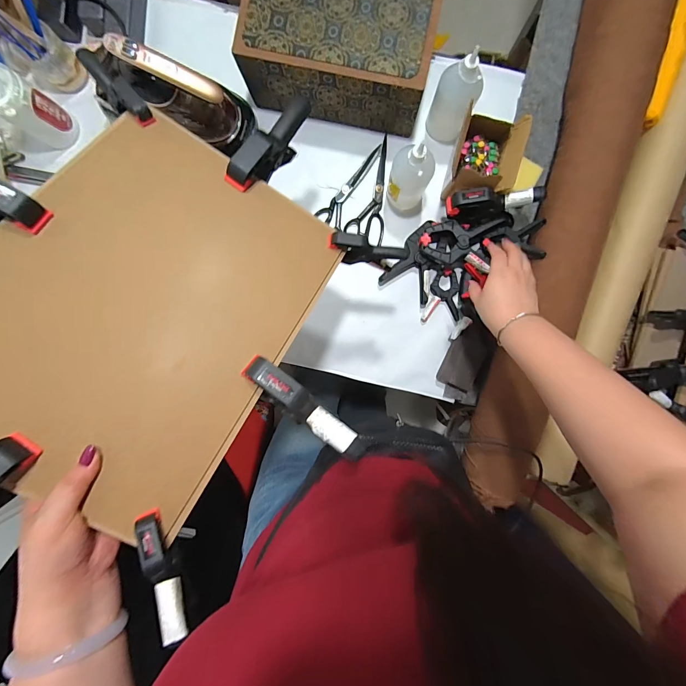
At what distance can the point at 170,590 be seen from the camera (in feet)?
1.045

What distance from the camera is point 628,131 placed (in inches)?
22.39

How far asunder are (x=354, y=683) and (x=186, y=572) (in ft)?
3.482

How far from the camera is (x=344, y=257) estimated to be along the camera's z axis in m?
0.458

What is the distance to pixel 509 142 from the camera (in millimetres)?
585

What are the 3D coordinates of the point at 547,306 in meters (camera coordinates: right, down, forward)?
(0.372, -0.070, 0.597)

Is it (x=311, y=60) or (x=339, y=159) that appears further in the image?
(x=339, y=159)

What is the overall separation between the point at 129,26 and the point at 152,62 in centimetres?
25.9

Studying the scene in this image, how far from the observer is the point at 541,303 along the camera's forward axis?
1.981 feet

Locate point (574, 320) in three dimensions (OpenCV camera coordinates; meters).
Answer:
(0.418, -0.043, 0.593)

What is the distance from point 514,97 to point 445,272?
389 mm

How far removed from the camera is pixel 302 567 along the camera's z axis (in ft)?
0.997

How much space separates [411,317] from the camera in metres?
0.717

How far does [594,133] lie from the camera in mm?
576

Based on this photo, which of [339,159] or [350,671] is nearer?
[350,671]

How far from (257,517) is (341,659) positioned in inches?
15.91

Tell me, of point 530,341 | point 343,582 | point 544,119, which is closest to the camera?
point 343,582

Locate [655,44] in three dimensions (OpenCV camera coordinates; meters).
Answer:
(0.550, -0.527, 0.554)

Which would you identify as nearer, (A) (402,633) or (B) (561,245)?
(A) (402,633)

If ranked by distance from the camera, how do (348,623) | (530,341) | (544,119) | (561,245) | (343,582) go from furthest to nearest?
(544,119) → (561,245) → (530,341) → (343,582) → (348,623)

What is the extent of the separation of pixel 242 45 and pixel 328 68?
0.482ft

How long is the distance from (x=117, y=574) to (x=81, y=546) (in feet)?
0.207

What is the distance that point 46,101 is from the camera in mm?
626
